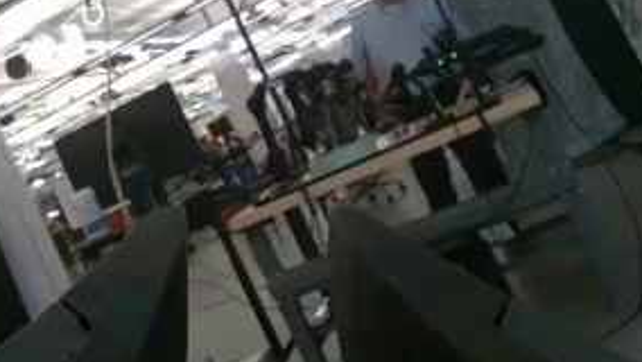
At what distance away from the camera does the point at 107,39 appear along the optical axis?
4.511 meters

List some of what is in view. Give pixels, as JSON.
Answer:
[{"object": "person", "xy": [385, 5]}]

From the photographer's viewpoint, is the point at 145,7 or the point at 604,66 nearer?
the point at 145,7

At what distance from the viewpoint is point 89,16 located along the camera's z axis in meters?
4.497

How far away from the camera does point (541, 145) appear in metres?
2.809

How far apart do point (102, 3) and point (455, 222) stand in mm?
2778

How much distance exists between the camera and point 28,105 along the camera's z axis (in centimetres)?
444.3

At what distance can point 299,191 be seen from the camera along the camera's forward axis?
2.675 meters

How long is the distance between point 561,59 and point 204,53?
7.442 ft

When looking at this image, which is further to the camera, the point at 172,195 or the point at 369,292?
the point at 172,195

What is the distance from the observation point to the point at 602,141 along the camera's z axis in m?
5.020

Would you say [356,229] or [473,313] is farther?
[356,229]

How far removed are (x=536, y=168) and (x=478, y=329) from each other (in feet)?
9.311

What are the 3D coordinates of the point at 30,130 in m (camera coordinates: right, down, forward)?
(-1.848, -0.313, 4.458)

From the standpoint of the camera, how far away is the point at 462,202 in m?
2.879

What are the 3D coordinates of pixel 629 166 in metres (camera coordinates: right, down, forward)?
(1.789, -0.104, 4.737)

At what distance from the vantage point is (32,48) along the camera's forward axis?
14.489ft
